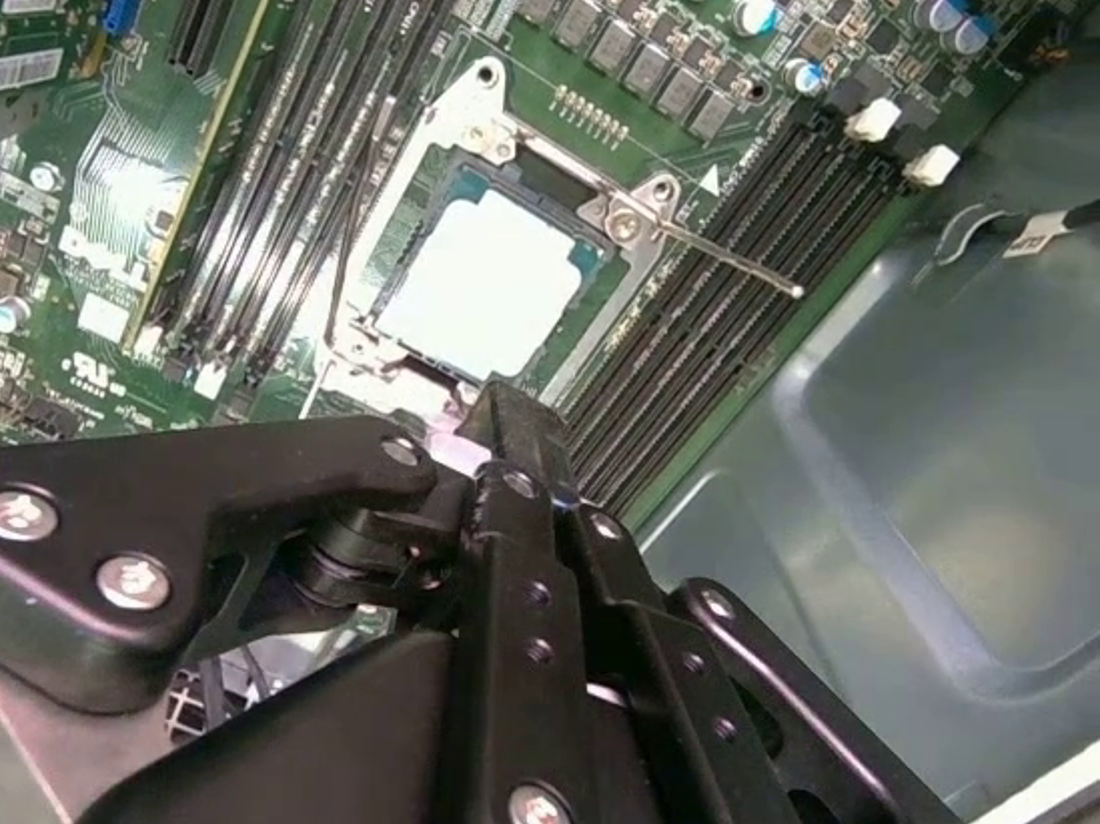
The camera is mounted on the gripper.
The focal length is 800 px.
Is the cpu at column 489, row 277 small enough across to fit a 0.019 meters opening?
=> Nope
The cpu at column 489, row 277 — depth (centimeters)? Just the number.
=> 22.3
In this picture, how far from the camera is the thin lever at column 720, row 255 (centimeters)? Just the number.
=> 22.2
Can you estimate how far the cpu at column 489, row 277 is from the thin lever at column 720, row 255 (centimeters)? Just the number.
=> 6.5
